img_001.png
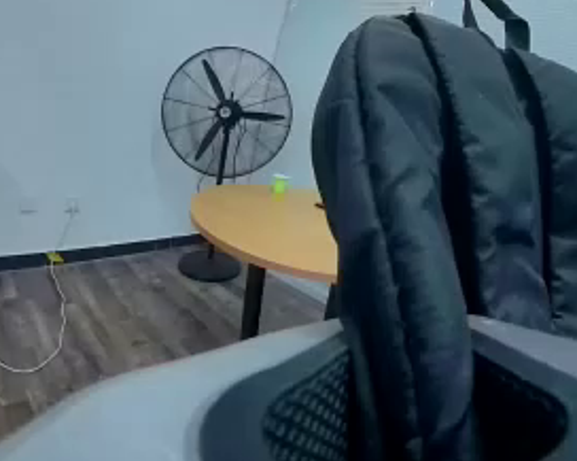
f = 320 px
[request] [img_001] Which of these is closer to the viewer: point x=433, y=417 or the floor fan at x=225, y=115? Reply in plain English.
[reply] point x=433, y=417
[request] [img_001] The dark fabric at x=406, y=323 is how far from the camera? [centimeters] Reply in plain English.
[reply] The depth is 9.0 centimeters.
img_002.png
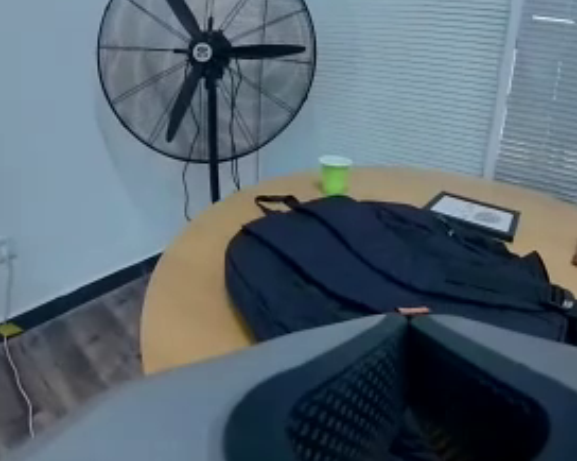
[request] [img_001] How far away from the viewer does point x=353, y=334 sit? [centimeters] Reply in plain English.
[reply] That's 10.1 centimeters.
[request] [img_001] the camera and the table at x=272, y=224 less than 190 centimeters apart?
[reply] Yes.
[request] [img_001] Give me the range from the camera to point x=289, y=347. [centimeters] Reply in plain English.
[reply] Roughly 9.6 centimeters.
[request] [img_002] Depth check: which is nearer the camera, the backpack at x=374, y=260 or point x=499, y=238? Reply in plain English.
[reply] The backpack at x=374, y=260 is nearer the lens.
